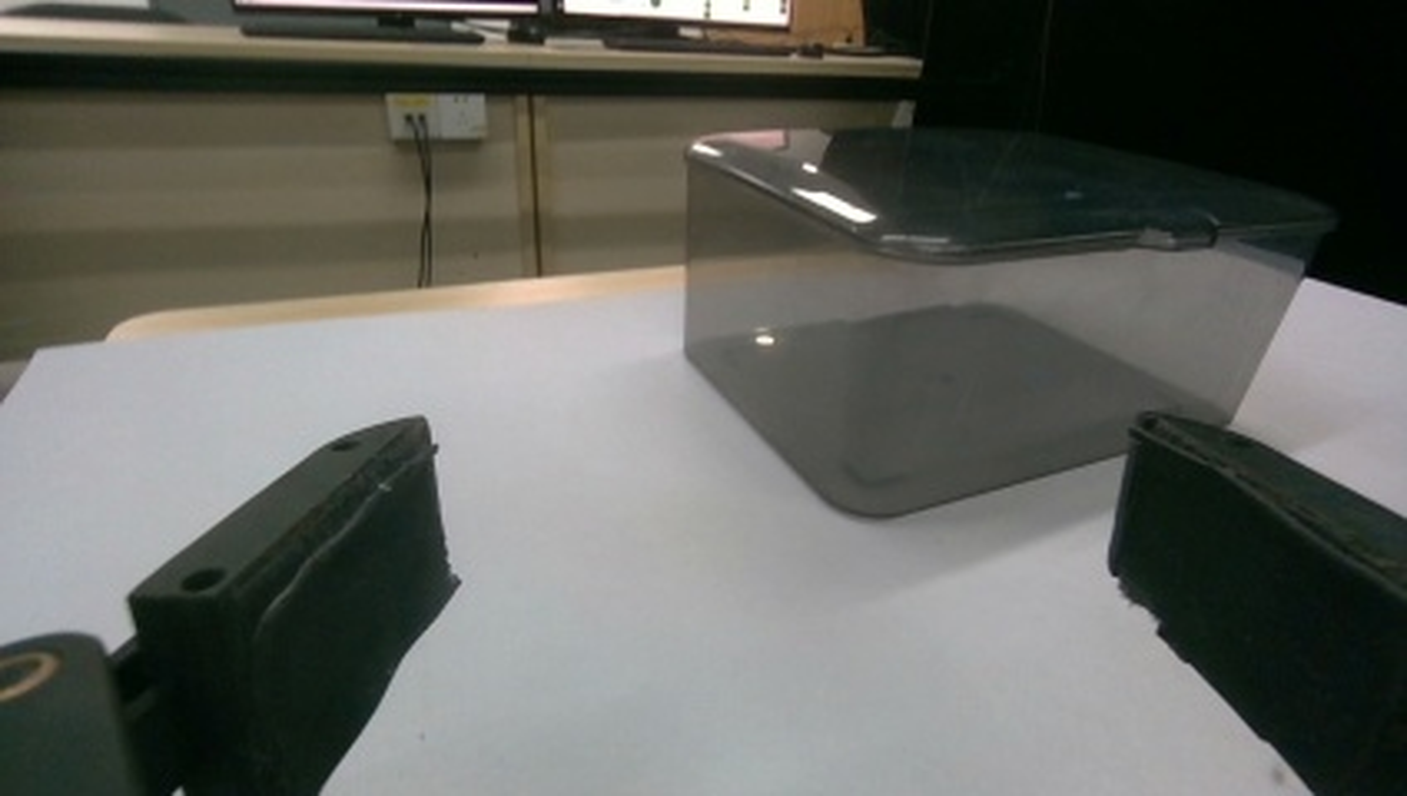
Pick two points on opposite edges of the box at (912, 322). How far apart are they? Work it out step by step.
Actual size ≈ 25.5 cm
Edge pixels: (684, 317), (1275, 330)
Size in pixels = sqrt((1275 - 684)^2 + (330 - 317)^2) = 591 px
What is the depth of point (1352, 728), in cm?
6.4
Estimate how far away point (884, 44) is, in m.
2.013
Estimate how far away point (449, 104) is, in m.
1.289
